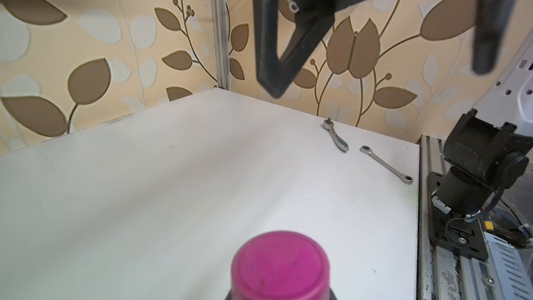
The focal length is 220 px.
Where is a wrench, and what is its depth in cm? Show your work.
Pixel: (365, 149)
Endpoints: (361, 146), (412, 182)
Span in the image = sqrt((412 - 361)**2 + (182 - 146)**2) = 62 px
Actual span ~ 13.7 cm
Distance from the camera = focal length * actual span / span in the image = 220 * 13.7 / 62 = 48.6 cm
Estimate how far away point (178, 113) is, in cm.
60.3
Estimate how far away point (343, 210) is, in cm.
35.5
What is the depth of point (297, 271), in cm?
7.3
